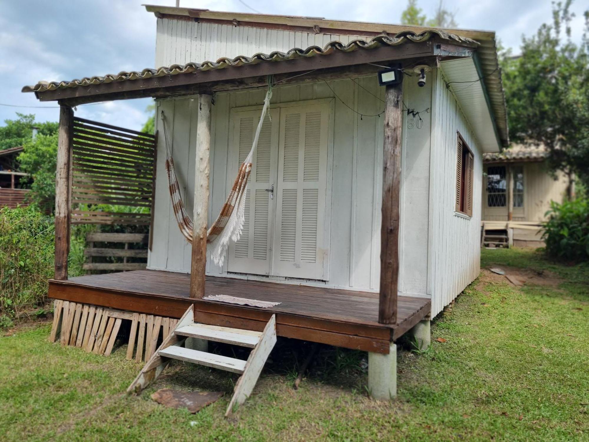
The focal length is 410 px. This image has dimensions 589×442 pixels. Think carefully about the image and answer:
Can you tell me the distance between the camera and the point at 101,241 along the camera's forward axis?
19.5 feet

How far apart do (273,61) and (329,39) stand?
6.73ft

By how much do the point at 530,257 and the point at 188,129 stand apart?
744 cm

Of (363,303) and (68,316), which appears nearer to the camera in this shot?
(363,303)

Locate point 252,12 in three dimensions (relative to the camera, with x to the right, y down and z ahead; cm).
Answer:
(-57, -278, 552)

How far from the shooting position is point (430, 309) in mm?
3701

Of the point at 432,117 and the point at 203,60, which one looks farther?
the point at 203,60

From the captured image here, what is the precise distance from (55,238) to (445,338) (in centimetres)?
410

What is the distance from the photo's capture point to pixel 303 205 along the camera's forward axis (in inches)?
172

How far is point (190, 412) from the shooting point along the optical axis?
2.61 metres

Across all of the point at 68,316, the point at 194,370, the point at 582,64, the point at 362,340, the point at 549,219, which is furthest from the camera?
the point at 582,64

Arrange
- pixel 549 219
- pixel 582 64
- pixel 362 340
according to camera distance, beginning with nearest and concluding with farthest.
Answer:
1. pixel 362 340
2. pixel 549 219
3. pixel 582 64

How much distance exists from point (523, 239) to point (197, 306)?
10.1 meters

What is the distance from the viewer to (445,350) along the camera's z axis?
3.74 metres

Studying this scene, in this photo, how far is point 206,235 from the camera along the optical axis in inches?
146

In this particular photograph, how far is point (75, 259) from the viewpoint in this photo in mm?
6203

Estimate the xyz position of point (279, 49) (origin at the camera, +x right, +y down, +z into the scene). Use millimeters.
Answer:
(-199, -2250, 5402)

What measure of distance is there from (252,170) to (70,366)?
259 centimetres

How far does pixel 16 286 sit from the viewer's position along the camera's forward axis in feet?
15.5

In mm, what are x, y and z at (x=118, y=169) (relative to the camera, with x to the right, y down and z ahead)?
(-2226, -647, 5227)

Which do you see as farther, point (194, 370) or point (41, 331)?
point (41, 331)

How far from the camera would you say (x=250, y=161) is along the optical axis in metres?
3.65

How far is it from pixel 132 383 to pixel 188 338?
0.80 meters
